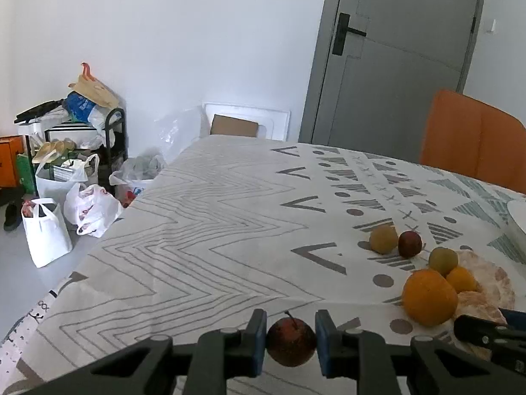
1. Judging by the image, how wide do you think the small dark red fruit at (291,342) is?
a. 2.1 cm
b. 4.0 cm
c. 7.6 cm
a
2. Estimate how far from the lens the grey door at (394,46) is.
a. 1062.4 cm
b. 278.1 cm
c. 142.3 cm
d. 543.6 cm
c
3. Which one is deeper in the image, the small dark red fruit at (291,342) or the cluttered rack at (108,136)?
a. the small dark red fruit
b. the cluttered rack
b
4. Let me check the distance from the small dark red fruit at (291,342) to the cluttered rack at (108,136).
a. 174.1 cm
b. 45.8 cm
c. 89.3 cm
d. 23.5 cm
a
